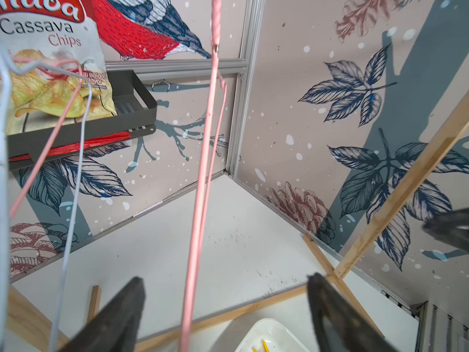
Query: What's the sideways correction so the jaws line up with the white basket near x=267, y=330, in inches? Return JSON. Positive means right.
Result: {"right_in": 3.7}
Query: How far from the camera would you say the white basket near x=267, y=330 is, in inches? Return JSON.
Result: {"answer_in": 16.1}
